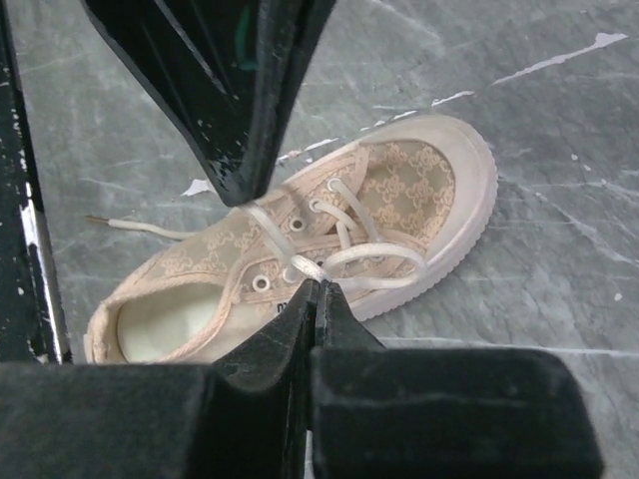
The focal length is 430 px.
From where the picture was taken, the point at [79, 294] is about 30.5 cm away.
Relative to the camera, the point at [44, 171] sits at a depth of 32.9 cm.
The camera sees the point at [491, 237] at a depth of 27.5 cm.
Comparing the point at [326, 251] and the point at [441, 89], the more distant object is the point at [441, 89].
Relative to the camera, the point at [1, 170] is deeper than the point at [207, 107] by 19.4 cm.
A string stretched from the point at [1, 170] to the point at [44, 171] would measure 3.4 cm.
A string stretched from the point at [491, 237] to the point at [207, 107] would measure 20.5 cm.
